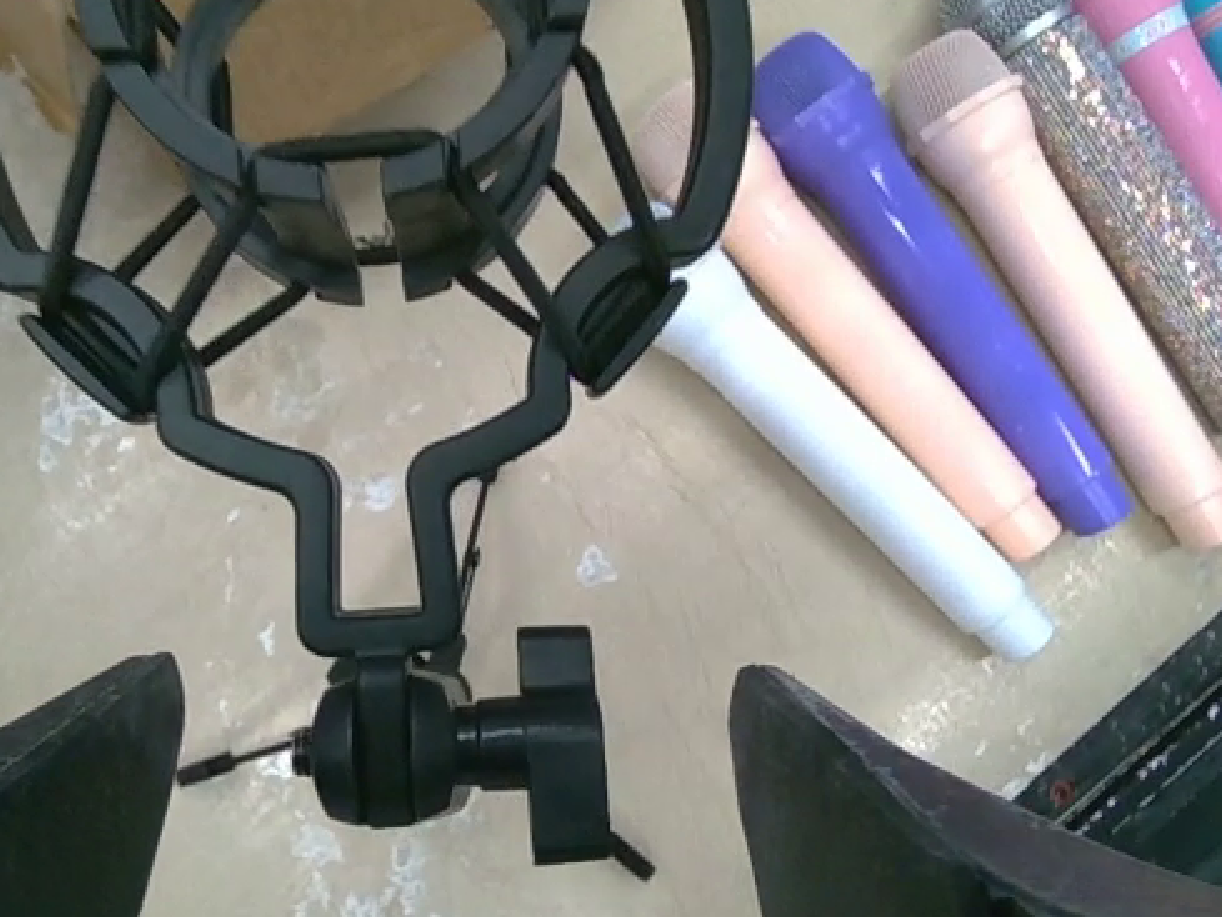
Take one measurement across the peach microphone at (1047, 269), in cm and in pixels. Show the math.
Real size: about 22.9 cm
Edge pixels: (929, 46), (1193, 545)
Size in pixels = sqrt((1193 - 929)^2 + (545 - 46)^2) = 565 px
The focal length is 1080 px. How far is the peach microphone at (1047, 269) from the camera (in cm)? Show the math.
Distance from the camera = focal length * real size / size in pixels = 1080 * 22.9 / 565 = 43.8 cm
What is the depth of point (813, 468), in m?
0.43
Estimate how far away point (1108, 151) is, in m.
0.43
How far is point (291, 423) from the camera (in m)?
0.44
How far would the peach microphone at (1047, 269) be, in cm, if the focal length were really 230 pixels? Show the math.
Distance from the camera = focal length * real size / size in pixels = 230 * 22.9 / 565 = 9.3 cm
